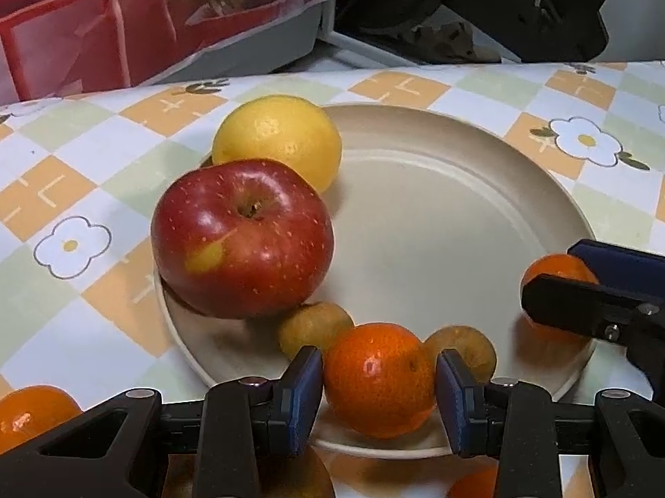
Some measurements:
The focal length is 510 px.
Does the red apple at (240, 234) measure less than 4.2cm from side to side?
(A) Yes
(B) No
(B)
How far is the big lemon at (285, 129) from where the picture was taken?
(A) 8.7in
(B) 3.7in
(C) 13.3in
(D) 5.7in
(A)
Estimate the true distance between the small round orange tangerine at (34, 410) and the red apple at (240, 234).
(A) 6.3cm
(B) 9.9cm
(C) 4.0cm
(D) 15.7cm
(B)
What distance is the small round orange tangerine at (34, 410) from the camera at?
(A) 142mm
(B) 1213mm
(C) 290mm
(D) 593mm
(A)
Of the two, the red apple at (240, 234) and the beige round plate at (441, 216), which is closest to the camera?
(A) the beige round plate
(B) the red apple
(B)
